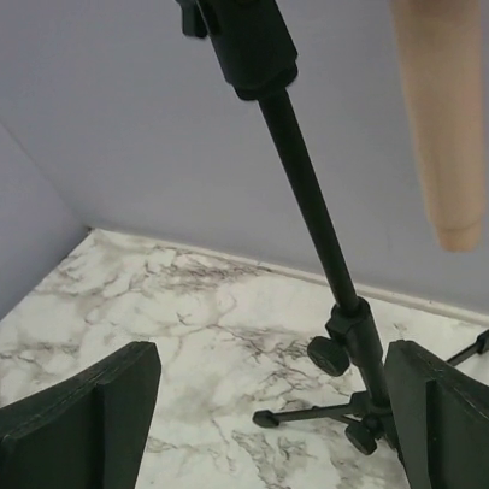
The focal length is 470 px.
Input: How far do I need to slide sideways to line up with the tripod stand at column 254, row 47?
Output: 0.4 cm left
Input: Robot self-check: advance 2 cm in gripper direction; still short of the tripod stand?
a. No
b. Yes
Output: b. Yes
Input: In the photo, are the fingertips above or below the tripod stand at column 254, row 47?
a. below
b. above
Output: a. below
